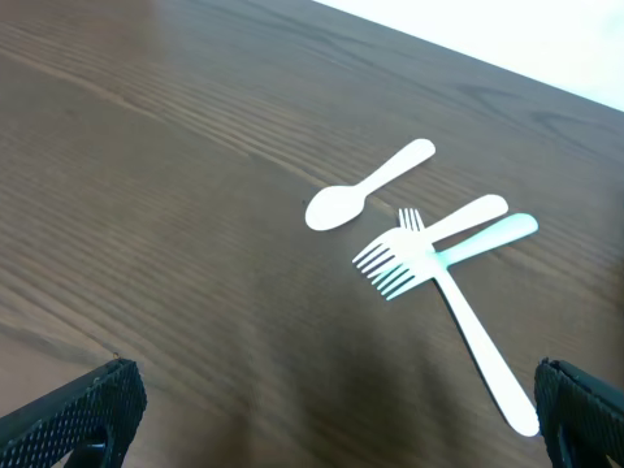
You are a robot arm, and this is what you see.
Relative to the camera, point (144, 341) sits at a depth of 9.0 in.
The depth at point (506, 133) is 16.6 in.
Point (599, 386) has a depth from the camera of 2.9 in.
In the depth comparison of point (221, 402) and point (144, 150), the closer one is point (221, 402).
From the lens, point (389, 207) is about 12.8 in away.
The distance between the lens and point (412, 397) is 8.9 in.
